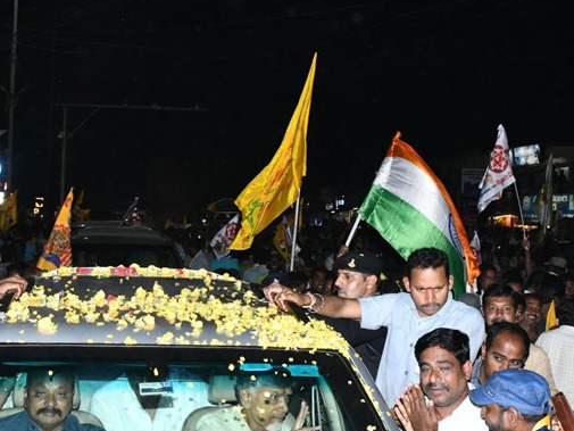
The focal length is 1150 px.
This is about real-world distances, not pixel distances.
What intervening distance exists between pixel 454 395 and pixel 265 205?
15.4 feet

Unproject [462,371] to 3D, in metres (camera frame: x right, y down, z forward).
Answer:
(0.79, 0.71, 5.19)

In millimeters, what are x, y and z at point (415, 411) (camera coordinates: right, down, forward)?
(536, 817, 4776)

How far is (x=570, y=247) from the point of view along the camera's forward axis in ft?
76.5

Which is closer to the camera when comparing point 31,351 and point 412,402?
point 31,351

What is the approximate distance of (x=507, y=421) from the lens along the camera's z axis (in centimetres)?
429

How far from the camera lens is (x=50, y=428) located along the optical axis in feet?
13.6

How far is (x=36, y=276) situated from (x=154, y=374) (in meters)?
1.37

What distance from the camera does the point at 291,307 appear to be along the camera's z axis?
187 inches

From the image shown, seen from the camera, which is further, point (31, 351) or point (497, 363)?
point (497, 363)

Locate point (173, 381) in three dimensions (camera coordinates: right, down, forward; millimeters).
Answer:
(-436, 636, 4372)

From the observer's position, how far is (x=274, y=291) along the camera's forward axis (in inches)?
194

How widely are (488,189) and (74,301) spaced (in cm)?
1046

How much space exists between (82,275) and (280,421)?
1.34m

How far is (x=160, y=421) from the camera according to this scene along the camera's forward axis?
14.9 ft

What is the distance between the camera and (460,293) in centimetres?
887

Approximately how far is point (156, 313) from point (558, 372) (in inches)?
179

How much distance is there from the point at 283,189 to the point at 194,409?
5309mm

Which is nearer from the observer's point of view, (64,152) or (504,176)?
(504,176)

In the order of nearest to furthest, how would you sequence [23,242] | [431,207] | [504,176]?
1. [431,207]
2. [504,176]
3. [23,242]

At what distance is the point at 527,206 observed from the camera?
5192 cm

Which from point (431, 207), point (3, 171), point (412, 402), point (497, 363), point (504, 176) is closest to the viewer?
point (412, 402)

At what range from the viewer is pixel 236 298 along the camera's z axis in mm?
4734
